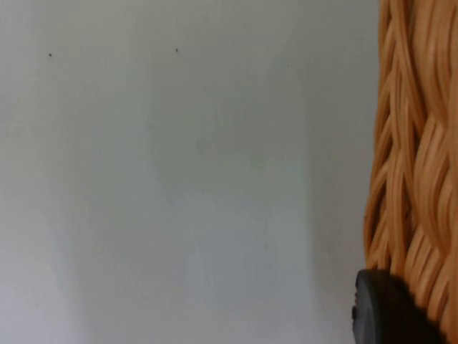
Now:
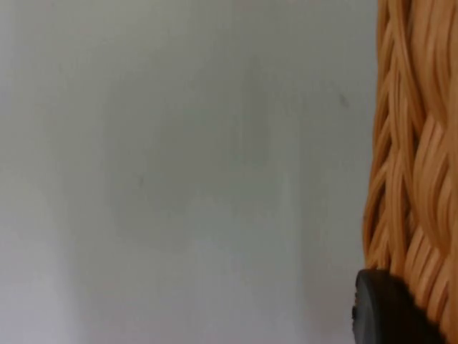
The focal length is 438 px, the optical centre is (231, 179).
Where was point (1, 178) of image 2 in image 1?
[58, 58]
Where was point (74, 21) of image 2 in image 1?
out of view
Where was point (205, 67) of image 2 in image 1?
out of view
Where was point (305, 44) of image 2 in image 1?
out of view
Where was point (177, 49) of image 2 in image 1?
out of view
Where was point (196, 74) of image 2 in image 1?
out of view
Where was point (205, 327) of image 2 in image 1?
[246, 206]
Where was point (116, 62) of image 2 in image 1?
out of view
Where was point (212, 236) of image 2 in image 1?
[249, 121]
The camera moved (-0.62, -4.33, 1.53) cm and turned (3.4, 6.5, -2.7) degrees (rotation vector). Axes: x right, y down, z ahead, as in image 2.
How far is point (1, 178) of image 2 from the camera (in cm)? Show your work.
Match in image 1: (58, 58)
Lens distortion: small
Corrected for the turn = (58, 58) rotated by (-3.4, -6.5, 2.7) degrees = (7, 71)
Shift in y = 71 - 178 = -107 px
Pixels from centre = 71 - 179 = -108 px
Depth = (focal length * move down - pixels from centre * move ahead) / shift = (438 * (-4.33) - (-108) * 1.53) / (-107) = (-1896.54 - (-165.24)) / (-107) = -1731.3 / (-107) = 16.2 cm
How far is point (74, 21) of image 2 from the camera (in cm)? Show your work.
Match in image 1: out of view, so can't triangulate
Depth ~ 17.4 cm
